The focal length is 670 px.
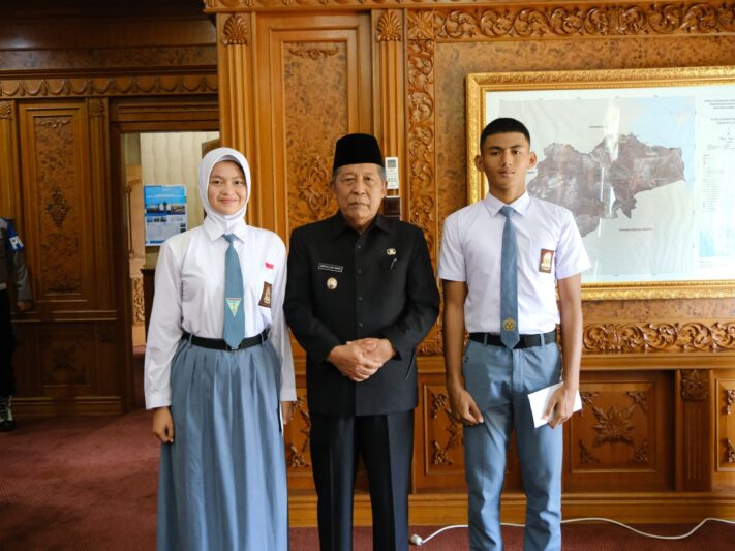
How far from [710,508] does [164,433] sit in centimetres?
254

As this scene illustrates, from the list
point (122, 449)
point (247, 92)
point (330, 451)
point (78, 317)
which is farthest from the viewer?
point (78, 317)

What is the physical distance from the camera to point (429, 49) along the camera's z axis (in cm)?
300

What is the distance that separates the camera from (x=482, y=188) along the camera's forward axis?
3006 mm

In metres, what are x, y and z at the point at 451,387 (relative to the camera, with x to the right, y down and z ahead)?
(0.28, 0.37, 2.22)

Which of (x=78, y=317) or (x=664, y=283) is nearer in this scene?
(x=664, y=283)

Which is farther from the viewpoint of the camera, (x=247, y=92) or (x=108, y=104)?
(x=108, y=104)

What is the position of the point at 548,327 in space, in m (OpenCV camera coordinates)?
(0.59, 0.17, 2.18)

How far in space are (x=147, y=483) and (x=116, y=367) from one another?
1761 millimetres

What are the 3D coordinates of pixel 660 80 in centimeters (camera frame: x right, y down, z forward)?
(131, -87, 300)

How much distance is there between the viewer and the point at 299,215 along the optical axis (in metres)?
3.07

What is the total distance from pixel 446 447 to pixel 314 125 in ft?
5.34

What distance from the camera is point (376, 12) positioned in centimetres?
298

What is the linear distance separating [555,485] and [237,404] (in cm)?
105

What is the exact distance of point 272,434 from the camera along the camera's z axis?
2.07 metres

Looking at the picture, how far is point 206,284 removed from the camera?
201 centimetres

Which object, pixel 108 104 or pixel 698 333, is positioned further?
pixel 108 104

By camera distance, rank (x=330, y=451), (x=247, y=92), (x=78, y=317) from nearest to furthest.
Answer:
(x=330, y=451) → (x=247, y=92) → (x=78, y=317)

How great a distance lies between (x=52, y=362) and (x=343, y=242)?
4093 millimetres

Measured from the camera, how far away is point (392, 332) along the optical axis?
6.70ft

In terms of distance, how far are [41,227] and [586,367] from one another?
13.9ft

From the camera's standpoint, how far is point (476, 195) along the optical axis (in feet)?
9.85

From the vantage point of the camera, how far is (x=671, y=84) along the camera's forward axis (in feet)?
9.87
